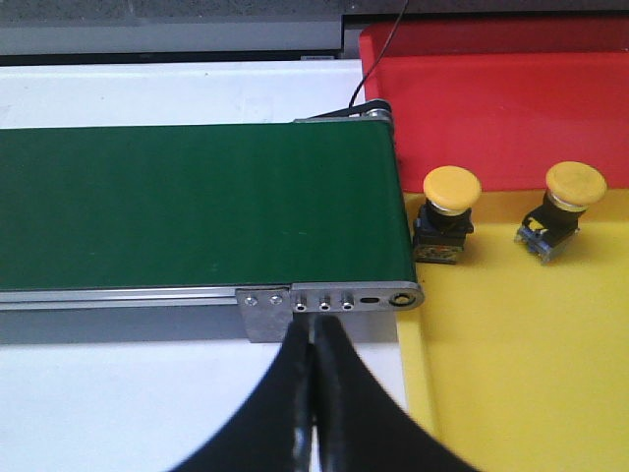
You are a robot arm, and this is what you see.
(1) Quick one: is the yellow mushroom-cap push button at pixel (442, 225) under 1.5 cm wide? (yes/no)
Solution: No
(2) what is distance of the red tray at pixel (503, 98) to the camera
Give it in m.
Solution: 0.505 m
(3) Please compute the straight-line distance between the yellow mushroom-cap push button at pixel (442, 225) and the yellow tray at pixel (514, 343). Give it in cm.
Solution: 9.4 cm
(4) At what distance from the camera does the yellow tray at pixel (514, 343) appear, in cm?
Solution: 33.5 cm
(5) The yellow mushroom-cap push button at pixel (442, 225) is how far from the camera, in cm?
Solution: 34.3 cm
